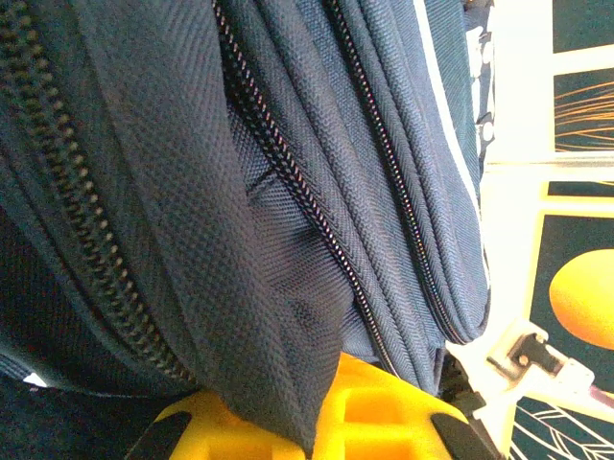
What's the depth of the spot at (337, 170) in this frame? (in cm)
It's roughly 8.3 cm from the lens.
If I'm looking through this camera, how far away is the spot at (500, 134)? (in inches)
Roughly 29.9 in.
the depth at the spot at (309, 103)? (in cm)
7.6 cm, roughly.
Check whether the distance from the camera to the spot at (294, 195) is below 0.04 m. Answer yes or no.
no
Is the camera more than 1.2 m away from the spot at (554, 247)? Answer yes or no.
no
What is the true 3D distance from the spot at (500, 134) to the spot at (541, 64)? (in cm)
About 18.5 cm, straight-line.
